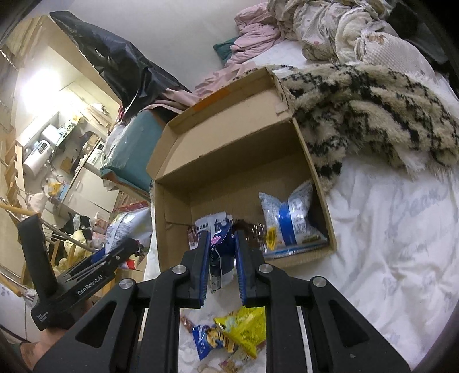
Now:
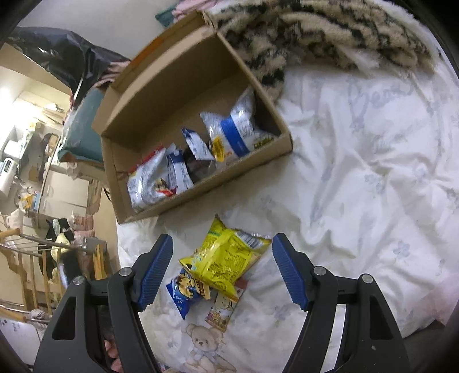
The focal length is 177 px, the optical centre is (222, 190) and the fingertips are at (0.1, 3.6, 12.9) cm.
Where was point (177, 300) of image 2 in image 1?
[201, 345]
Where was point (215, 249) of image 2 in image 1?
[250, 320]
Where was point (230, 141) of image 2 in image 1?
[283, 232]
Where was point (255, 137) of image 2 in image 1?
[306, 234]
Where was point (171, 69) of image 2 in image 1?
[242, 141]
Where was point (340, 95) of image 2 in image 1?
[385, 200]
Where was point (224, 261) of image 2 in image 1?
[253, 329]
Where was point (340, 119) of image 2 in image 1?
[379, 225]
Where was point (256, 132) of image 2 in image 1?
[307, 230]
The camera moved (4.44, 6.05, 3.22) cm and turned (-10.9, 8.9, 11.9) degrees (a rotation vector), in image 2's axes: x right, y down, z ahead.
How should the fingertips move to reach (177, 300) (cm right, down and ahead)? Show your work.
In image 1: (201, 345)
Lens distortion: too large to triangulate
Depth by eye ≈ 20.8 cm
Right of the camera ≈ -6.3 cm
Down from the camera ≈ 15.4 cm
From the fingertips = (right, down, depth) - fingertips = (-6.3, 15.4, 20.8) - (0.1, 3.6, 12.9) = (-6.4, 11.8, 7.9) cm
Between the fingers? no
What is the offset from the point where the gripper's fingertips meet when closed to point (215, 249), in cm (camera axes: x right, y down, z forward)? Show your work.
In image 1: (250, 320)
Lens distortion: too large to triangulate
Depth by eye ≈ 19.2 cm
Right of the camera ≈ -0.7 cm
Down from the camera ≈ 6.6 cm
From the fingertips = (right, down, depth) - fingertips = (-0.7, 6.6, 19.2) - (0.1, 3.6, 12.9) = (-0.8, 3.0, 6.3) cm
Between the fingers? no
